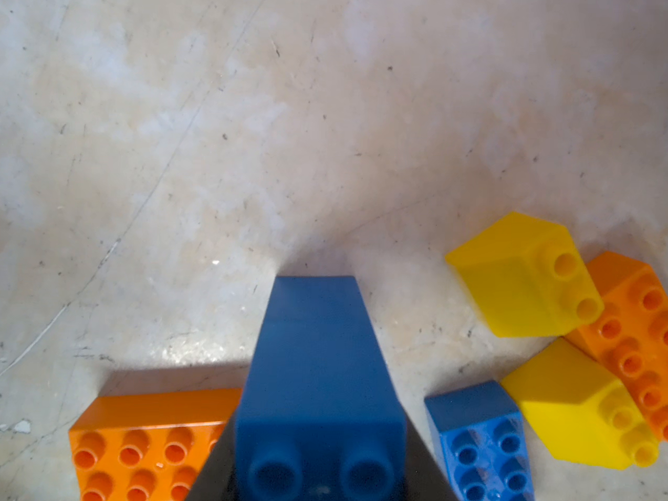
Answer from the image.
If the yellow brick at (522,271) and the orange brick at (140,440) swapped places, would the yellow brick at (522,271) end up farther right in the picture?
no
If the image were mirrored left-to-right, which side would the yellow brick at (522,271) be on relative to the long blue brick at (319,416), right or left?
left
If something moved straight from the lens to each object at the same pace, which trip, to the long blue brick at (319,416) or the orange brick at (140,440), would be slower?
the orange brick
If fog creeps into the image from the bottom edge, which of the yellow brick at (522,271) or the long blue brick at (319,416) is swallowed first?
the long blue brick
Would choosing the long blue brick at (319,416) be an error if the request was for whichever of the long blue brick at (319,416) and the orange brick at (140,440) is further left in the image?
yes
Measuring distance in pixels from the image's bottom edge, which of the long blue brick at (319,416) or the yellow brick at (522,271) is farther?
the yellow brick
